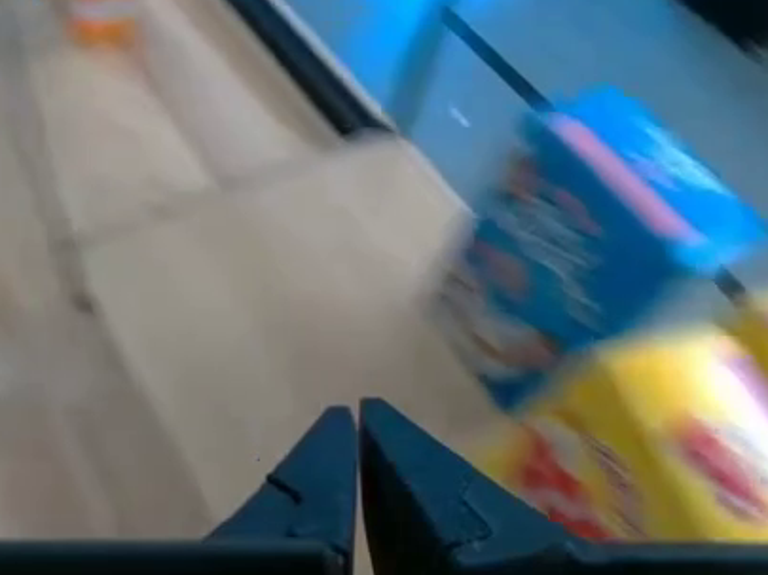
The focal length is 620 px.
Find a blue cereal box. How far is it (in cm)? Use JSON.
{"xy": [613, 221], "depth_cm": 19.6}
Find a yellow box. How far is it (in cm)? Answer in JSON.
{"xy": [655, 456], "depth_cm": 15.2}
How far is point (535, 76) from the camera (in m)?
1.942
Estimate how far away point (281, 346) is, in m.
0.288
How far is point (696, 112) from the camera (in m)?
1.972
